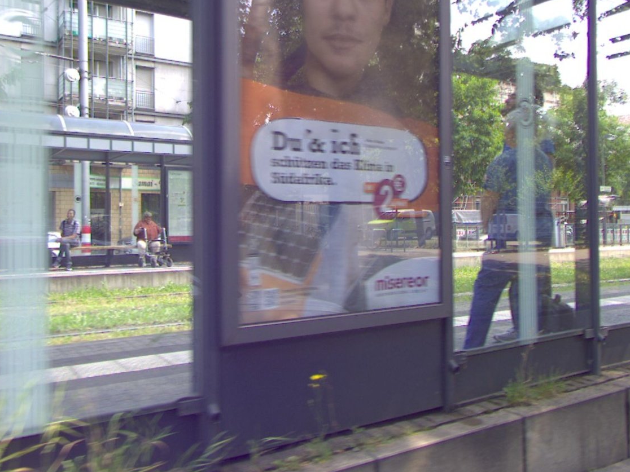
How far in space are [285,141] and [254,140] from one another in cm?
15

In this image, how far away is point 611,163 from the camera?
4236cm

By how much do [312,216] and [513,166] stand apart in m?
1.57

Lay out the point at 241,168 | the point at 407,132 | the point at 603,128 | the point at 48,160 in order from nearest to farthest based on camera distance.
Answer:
the point at 48,160 → the point at 241,168 → the point at 407,132 → the point at 603,128

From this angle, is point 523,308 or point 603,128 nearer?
point 523,308

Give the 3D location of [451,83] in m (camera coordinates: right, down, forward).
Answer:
(0.67, -0.73, 2.86)

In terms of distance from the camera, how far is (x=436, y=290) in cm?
288

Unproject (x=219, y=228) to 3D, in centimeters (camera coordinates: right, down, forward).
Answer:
(-37, -3, 212)

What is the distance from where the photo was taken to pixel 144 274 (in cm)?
1068

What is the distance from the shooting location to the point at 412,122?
2.82 m

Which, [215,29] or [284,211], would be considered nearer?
[215,29]

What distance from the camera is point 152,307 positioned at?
7.84 meters

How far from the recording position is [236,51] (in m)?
2.14

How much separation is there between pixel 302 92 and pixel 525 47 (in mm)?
1688

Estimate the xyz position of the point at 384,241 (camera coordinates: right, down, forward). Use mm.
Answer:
(323, 21, 2742)

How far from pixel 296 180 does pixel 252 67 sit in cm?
49

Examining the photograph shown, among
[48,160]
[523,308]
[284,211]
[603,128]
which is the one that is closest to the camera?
[48,160]

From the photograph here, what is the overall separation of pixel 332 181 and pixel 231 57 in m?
0.71

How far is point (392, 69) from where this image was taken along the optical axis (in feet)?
8.87

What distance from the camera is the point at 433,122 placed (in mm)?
2831

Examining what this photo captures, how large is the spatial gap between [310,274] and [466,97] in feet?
106

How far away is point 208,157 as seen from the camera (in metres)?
2.07

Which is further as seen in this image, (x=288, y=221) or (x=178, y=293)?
(x=178, y=293)
